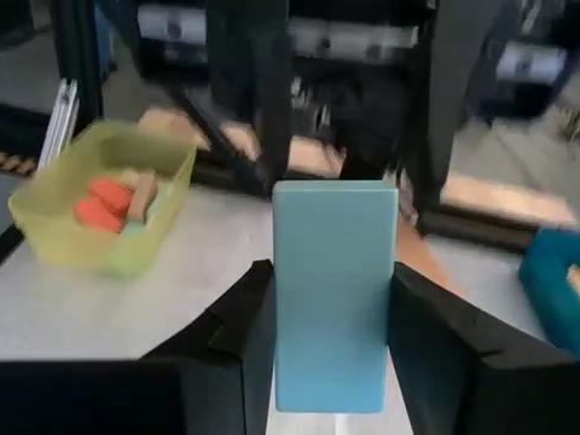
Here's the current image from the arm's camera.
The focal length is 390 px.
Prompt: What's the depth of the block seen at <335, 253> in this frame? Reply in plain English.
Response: The range from the camera to the block seen at <335, 253> is 3.8 inches.

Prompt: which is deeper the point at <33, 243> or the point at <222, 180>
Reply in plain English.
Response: Comparing the point at <33, 243> with the point at <222, 180>, the object at greater depth is the point at <222, 180>.

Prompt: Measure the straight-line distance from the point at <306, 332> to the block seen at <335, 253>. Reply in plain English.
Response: In the real scene, the point at <306, 332> and the block seen at <335, 253> are separated by 0.9 inches, point to point.

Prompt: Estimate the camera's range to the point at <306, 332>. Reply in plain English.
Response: Looking through the camera, the point at <306, 332> is about 4.0 inches away.

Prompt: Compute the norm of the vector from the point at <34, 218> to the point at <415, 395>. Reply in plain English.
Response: The point at <34, 218> and the point at <415, 395> are 14.3 inches apart.

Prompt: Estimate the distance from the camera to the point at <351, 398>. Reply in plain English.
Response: Seen from the camera, the point at <351, 398> lies at a depth of 4.1 inches.

